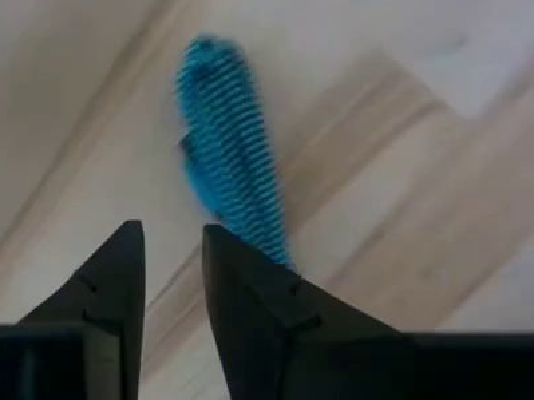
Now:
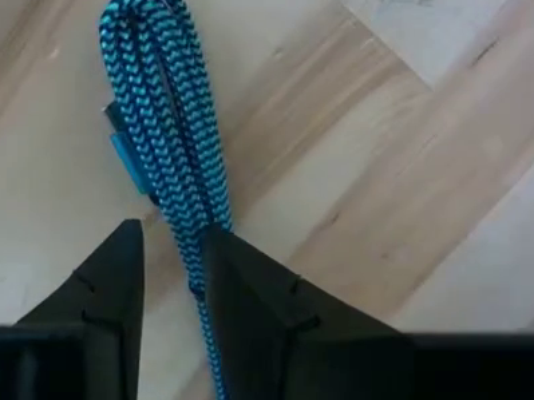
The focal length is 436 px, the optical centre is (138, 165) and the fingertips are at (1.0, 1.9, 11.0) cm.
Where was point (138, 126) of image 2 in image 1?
[207, 156]
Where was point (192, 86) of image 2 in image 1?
[250, 123]
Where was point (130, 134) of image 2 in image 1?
[200, 162]
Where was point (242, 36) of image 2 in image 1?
[296, 80]
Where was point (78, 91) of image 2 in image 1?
[157, 127]
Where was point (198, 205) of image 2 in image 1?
[256, 220]
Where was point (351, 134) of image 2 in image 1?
[393, 162]
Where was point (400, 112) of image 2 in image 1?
[438, 143]
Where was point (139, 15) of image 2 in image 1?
[209, 69]
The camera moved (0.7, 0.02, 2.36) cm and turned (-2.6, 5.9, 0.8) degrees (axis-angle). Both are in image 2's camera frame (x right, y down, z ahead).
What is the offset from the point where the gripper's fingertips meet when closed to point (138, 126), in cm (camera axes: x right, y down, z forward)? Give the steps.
In image 1: (207, 156)
Lens distortion: small
Without the rotation = (207, 156) rotated by (2.6, -5.9, -0.8) degrees = (161, 136)
Parallax in x = 161 - 138 = 23 px
Pixels from centre = 161 - 138 = 23 px
Depth = (focal length · move right - pixels from centre · move ahead) / parallax = (436 · 0.7 - 23 · 2.36) / 23 = (305.2 - 54.28) / 23 = 250.92 / 23 = 10.9 cm
Right of the camera = (x - centre x) · depth / focal length = (138 - 138) · 10.9 / 436 = 0.0 cm
Down from the camera = (y - centre y) · depth / focal length = (126 - 165) · 10.9 / 436 = -1.0 cm
From the fingertips = (right, down, depth) - fingertips = (0.0, -1.0, 10.9) - (1.0, 1.9, 11.0) = (-1.0, -2.9, -0.1) cm
Between the fingers? no
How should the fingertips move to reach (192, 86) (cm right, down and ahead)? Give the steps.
In image 1: (250, 123)
Lens distortion: small
Without the rotation = (250, 123) rotated by (2.6, -5.9, -0.8) degrees = (203, 103)
Parallax in y = 103 - 86 = 17 px
Pixels from centre = 103 - 165 = -62 px
Depth = (focal length · move down - pixels from centre · move ahead) / parallax = (436 · 0.02 - (-62) · 2.36) / 17 = (8.72 - (-146.32)) / 17 = 155.04 / 17 = 9.1 cm
Right of the camera = (x - centre x) · depth / focal length = (192 - 138) · 9.1 / 436 = 1.1 cm
Down from the camera = (y - centre y) · depth / focal length = (86 - 165) · 9.1 / 436 = -1.6 cm
From the fingertips = (right, down, depth) - fingertips = (1.1, -1.6, 9.1) - (1.0, 1.9, 11.0) = (0.1, -3.5, -1.9) cm
Between the fingers? no
